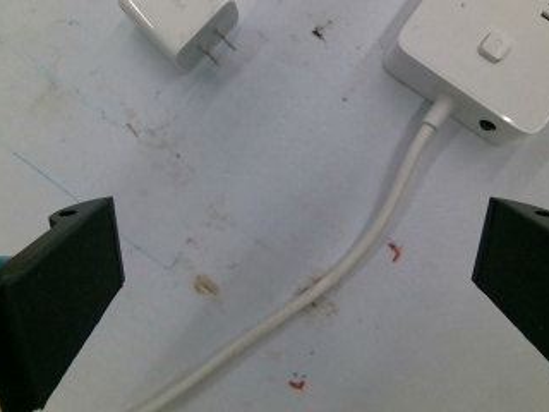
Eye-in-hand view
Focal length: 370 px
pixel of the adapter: (179, 26)
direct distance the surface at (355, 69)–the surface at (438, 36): 1.8 in.
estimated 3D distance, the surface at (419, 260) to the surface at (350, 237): 1.6 in.
